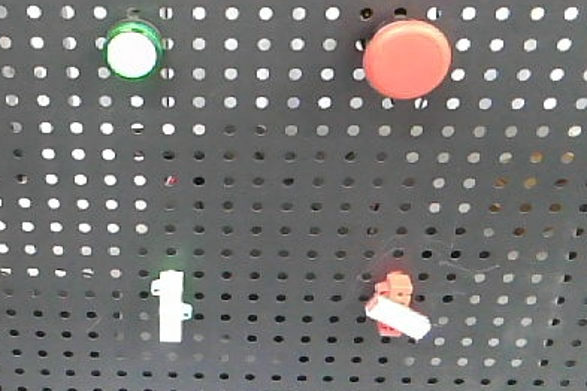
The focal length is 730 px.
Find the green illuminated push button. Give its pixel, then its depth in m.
(133, 49), 0.346 m
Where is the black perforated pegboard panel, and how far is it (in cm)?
(99, 111), 37.5 cm
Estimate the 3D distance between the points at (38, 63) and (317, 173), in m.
0.154
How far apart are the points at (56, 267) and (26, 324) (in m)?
0.049
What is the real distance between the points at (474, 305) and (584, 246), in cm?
6.9
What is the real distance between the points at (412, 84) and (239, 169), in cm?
10.1
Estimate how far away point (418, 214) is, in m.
0.400
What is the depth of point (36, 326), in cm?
44.2
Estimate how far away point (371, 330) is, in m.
0.438
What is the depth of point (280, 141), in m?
0.379
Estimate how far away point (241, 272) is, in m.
0.417
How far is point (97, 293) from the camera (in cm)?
42.8
